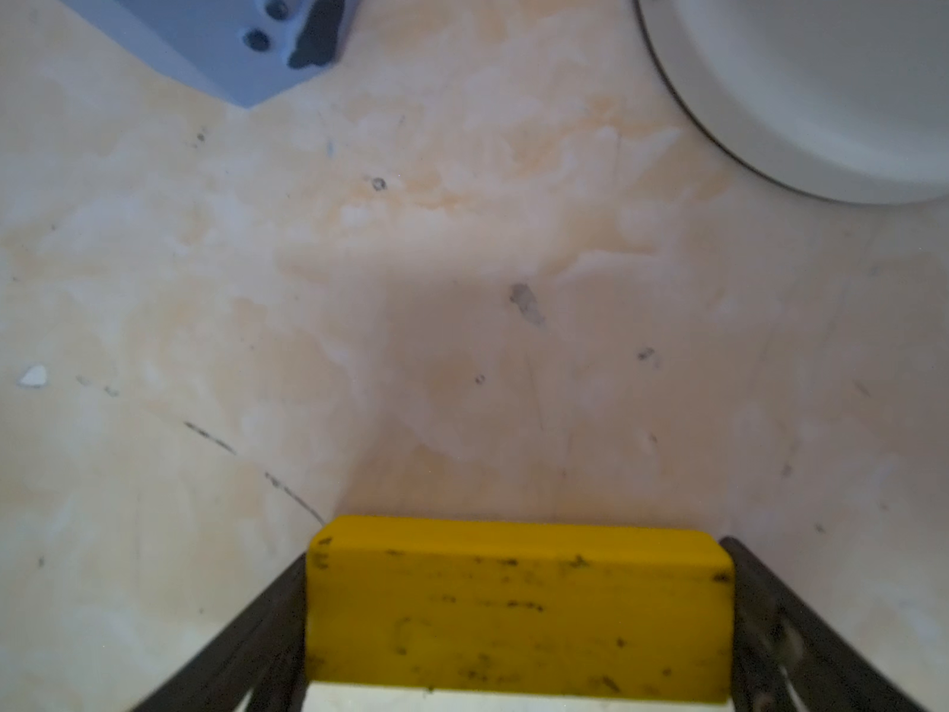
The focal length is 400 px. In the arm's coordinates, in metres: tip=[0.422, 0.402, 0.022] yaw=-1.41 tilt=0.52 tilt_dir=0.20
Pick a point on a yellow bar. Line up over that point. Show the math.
Yellow bar: pixel (537, 609)
Going straight down, the gripper lands at: (504, 579)
Gap right in the image: about 0.007 m
Gap up in the image: about 0.003 m
Image right, in the arm's axes = (cos(yaw), sin(yaw)) = (cos(-1.41), sin(-1.41)) = (0.160, -0.987)
Image up, in the arm's axes = (-sin(yaw), cos(yaw)) = (0.987, 0.160)
Move = gap right * image right + gap up * image up = 0.007 * (0.160, -0.987) + 0.003 * (0.987, 0.160) = (0.004, -0.006) m
New position = tip + move = (0.422, 0.402) + (0.004, -0.006) = (0.426, 0.396) m
Length of the move = sqrt(0.004^2 + (-0.006)^2) = 0.007 m
Lined up before the move (within 0.02 m)? 0.007 < 0.02, so yes
